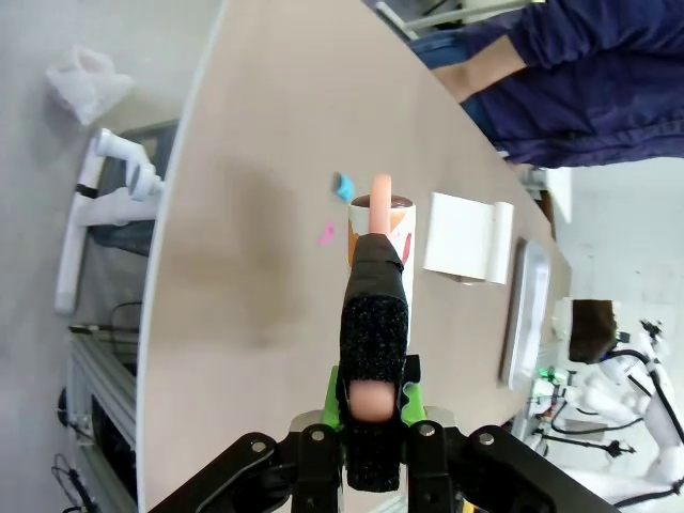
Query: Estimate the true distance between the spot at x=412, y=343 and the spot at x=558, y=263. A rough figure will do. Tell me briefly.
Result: Looks like 93 in.
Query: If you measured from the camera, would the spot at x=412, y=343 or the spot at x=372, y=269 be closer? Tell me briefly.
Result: The spot at x=372, y=269, by the look of it.
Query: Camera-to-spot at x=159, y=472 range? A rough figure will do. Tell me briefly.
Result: 9 in, roughly.
